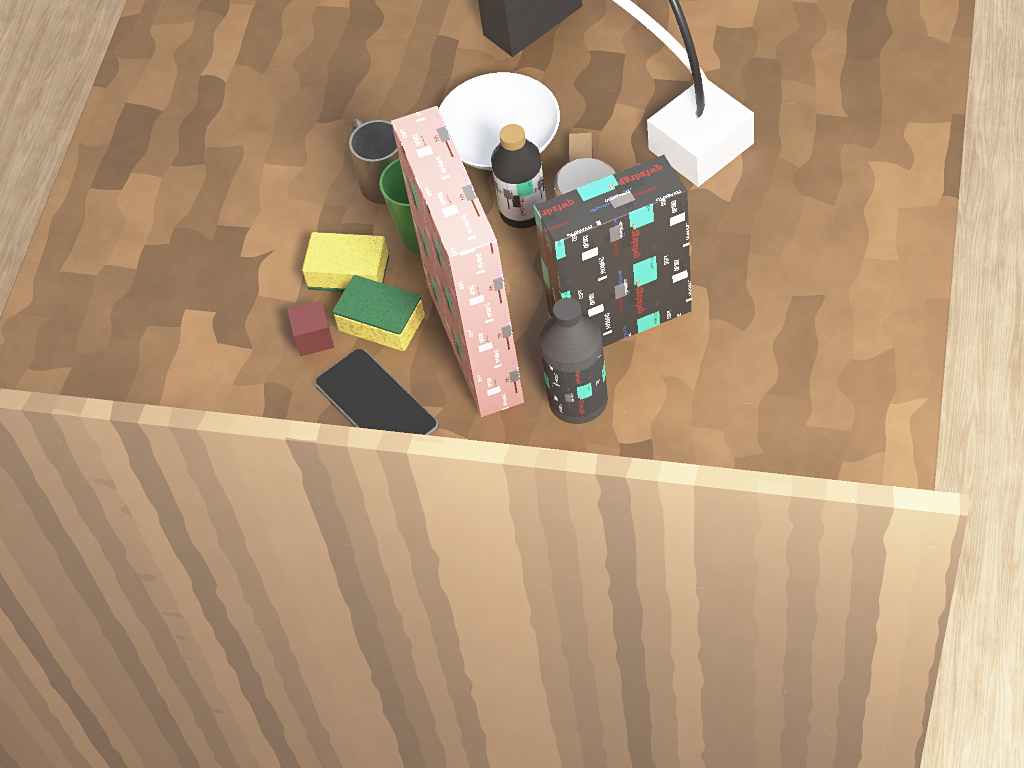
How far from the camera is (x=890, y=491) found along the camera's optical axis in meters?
1.625

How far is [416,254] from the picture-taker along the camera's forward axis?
2.416 m

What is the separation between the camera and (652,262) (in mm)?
2220

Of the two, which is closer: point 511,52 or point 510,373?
point 510,373

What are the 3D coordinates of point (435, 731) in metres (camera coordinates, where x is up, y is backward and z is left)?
(-0.387, -2.199, 0.085)

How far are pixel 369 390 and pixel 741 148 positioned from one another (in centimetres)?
56.0

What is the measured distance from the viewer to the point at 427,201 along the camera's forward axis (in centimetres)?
206.6

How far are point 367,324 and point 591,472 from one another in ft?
2.337

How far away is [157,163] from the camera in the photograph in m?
2.539

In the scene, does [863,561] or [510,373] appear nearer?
[863,561]

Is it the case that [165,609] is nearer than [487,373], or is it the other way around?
[165,609]

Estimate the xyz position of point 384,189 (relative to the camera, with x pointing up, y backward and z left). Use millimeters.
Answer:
(232, -2353, 152)

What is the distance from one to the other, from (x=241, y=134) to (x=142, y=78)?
179 mm

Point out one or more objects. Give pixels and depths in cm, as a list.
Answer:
- sponge [379, 312]: 232.2 cm
- box [619, 249]: 217.6 cm

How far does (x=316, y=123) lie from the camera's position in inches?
100.43

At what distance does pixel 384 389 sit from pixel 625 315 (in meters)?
0.293

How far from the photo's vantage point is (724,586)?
5.859 feet

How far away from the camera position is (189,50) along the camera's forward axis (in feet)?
8.679
